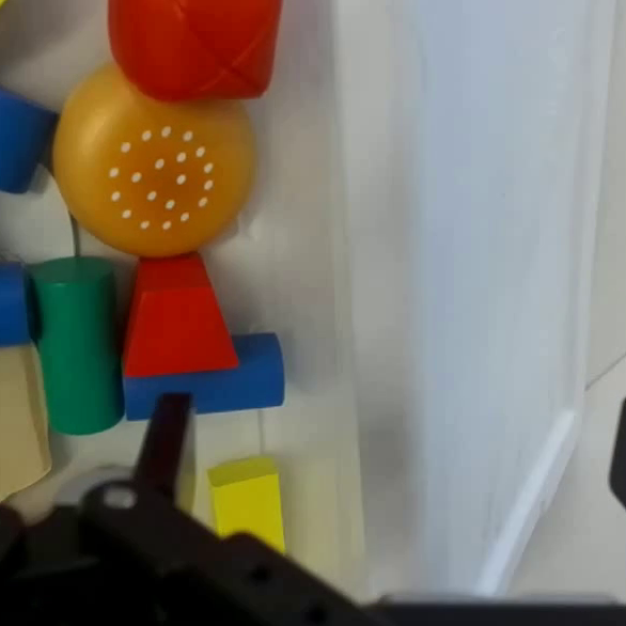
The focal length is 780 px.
The green cylinder — real length (centimetres)? Roughly is fine.
Answer:
6
The green cylinder — how wide is it in reality (centimetres)? Roughly is fine.
Answer:
3
How far away does the red block seen at (175,328) sit from the point where this was shot (centimetres)? Roughly is fine.
Answer:
27
